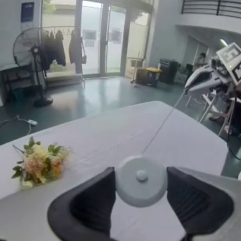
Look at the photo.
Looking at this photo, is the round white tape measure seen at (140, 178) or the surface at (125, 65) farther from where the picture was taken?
The surface at (125, 65).

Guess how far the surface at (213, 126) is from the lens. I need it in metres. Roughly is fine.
1.9 metres.

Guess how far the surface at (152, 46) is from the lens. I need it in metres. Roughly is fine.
3.8 metres.

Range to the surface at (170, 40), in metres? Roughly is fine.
4.0 metres.

